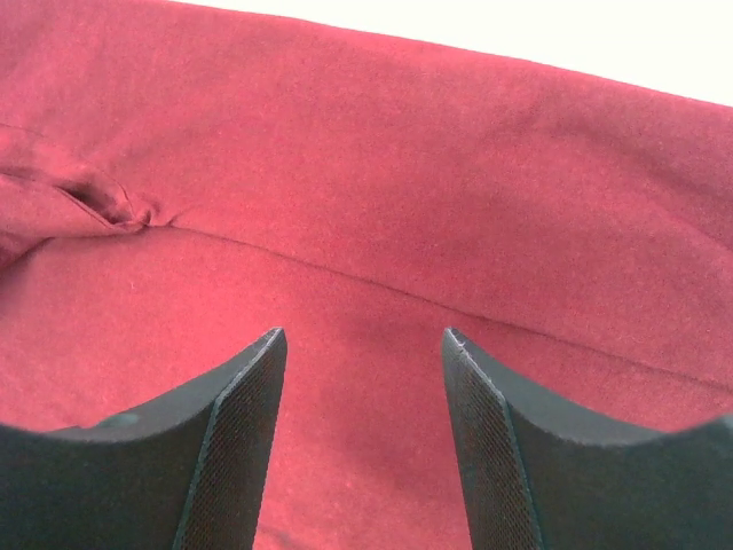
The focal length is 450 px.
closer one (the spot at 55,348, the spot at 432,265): the spot at 432,265
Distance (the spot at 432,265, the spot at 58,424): 10.0 in
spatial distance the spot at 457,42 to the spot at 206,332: 7.2 in
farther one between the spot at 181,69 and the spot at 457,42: the spot at 181,69
